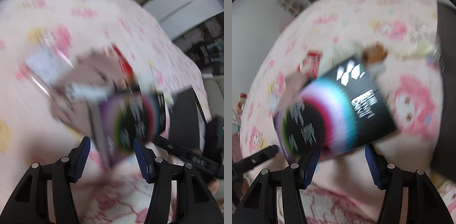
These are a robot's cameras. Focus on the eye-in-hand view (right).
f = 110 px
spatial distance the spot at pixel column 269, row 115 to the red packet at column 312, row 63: 18.2 centimetres
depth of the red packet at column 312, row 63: 21.4 centimetres
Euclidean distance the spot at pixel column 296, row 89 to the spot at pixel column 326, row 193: 19.5 centimetres
